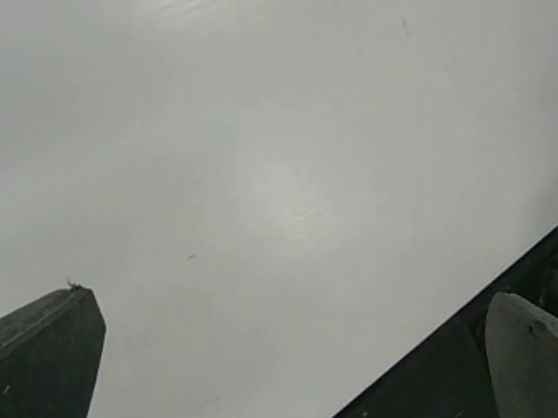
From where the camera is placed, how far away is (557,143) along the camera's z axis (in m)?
0.625

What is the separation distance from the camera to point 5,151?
0.374 meters

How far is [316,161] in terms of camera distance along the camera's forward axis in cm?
48.0

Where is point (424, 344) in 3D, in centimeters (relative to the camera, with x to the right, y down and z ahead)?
(10.8, 10.0, 52.8)

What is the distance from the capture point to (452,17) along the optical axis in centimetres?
55.8

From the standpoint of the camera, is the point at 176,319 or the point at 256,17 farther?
the point at 256,17

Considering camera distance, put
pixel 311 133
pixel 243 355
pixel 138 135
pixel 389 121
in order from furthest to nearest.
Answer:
1. pixel 389 121
2. pixel 311 133
3. pixel 243 355
4. pixel 138 135

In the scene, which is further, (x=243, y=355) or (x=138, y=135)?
(x=243, y=355)

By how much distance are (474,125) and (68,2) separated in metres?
0.322

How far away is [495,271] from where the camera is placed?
57.4 centimetres

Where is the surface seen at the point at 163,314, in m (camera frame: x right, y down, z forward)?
(-0.066, 0.061, 0.417)

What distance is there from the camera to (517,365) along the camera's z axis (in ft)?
0.400

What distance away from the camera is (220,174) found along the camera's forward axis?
0.441m

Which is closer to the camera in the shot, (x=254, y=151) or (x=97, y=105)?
(x=97, y=105)

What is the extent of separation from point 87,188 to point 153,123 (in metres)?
0.055

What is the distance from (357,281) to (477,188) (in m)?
0.141

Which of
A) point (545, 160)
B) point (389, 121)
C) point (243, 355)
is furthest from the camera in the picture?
point (545, 160)

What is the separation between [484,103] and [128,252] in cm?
32.0

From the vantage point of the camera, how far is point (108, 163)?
1.326ft

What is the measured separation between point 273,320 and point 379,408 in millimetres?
110

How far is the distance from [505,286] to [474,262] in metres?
0.042

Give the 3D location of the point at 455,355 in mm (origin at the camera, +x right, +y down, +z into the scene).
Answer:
(136, 113, 543)

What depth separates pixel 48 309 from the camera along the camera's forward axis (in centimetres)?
12.8
